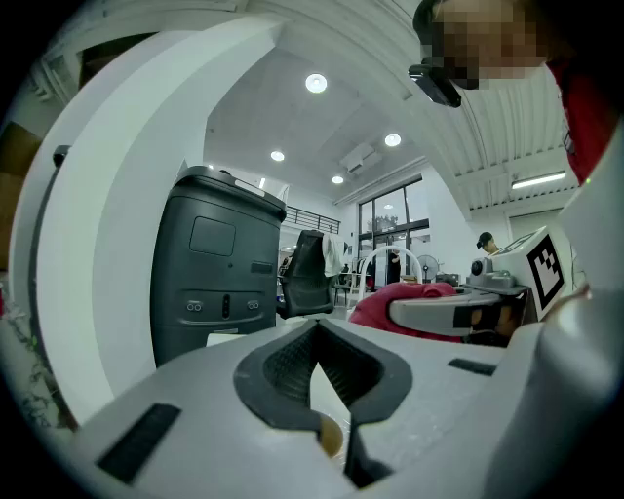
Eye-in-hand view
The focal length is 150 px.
Not the pixel distance, the real one: how far is the spot at [405, 238] from the spot at [349, 145]? No need to be exact. Straight line: 3.8 m.
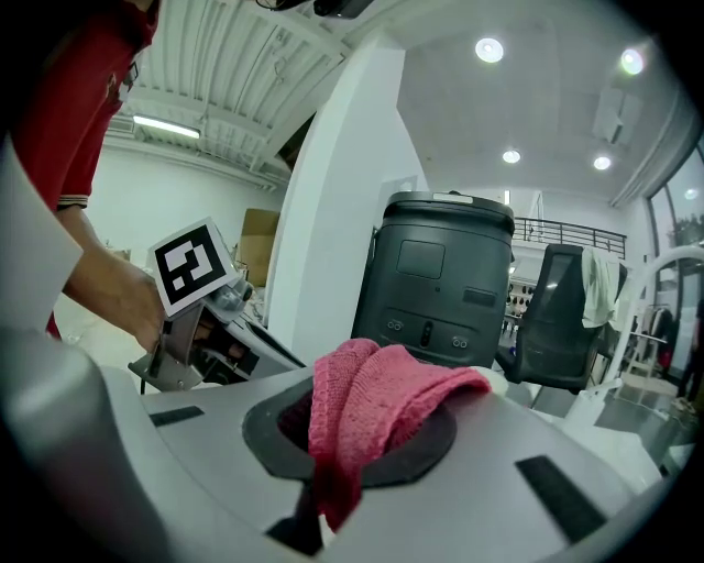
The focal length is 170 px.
Not the pixel distance, the real one: how far is the spot at [460, 245] from the spot at [353, 202]? No need to be exact. Straight line: 0.4 m.
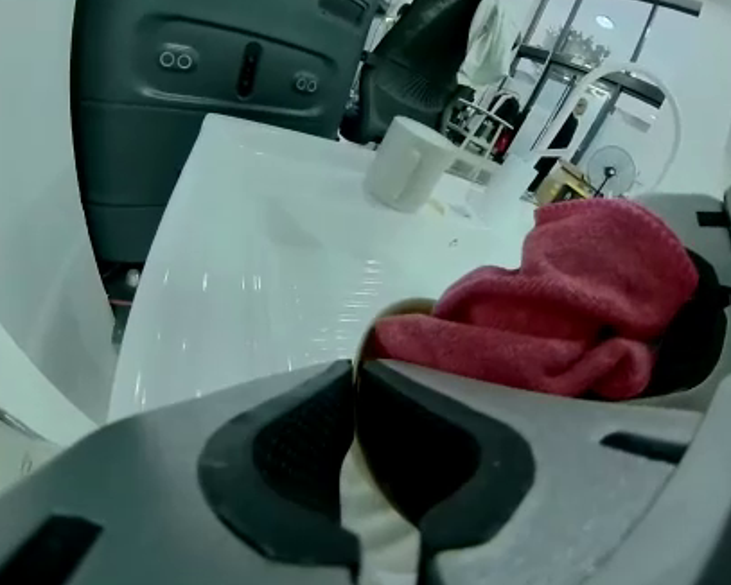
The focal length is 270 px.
Not the pixel distance, the real one: how far is the spot at [577, 58] from the spot at [582, 113]? No need to be exact. Straight line: 1.5 m.
